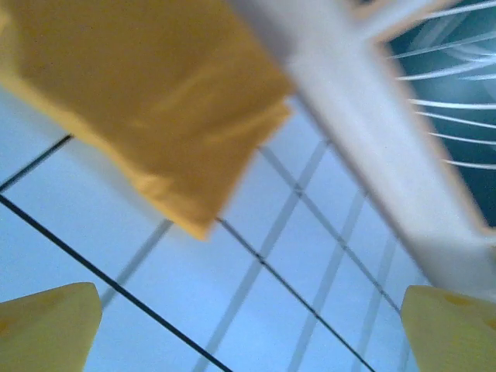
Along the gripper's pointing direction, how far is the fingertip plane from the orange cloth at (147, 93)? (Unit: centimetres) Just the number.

17.6

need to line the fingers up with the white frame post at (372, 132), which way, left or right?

right

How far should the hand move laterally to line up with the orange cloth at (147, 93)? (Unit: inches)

left 3.1

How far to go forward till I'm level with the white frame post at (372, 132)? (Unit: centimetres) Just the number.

32.0

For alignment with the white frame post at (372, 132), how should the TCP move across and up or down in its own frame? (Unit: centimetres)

right 16.0, down 3.9

